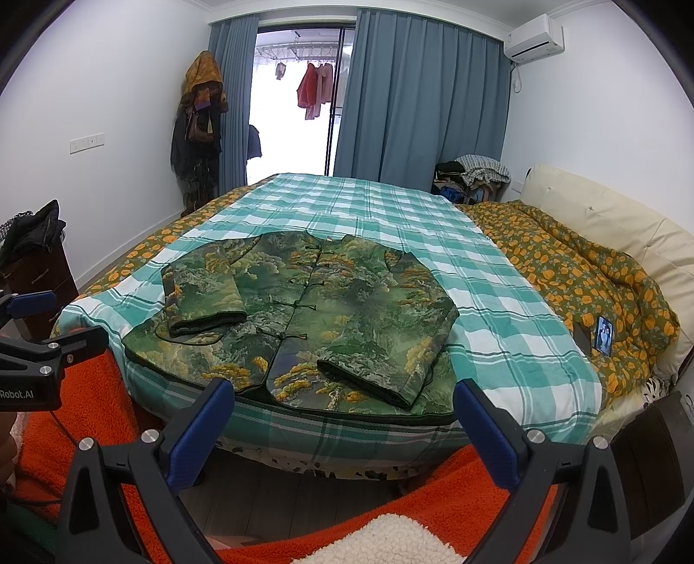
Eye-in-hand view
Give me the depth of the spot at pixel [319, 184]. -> 1.32 m
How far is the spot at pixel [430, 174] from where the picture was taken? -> 1.85 m
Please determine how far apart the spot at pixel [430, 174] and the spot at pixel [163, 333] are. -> 2.08 m
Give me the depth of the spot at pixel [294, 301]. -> 0.44 m
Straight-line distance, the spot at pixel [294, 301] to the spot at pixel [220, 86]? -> 1.86 m
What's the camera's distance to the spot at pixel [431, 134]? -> 1.64 m
